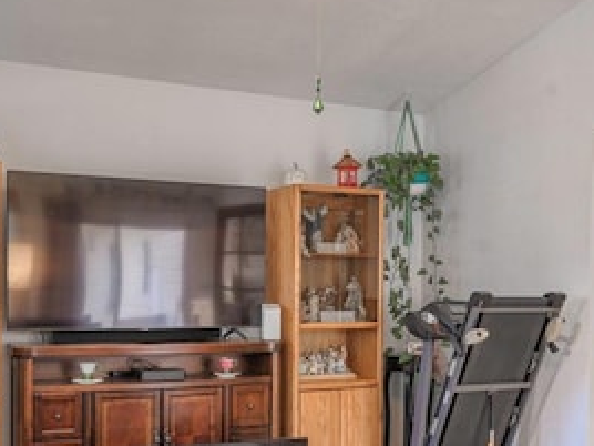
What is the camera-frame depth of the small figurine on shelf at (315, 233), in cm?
504.7
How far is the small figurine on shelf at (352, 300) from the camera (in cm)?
519.1
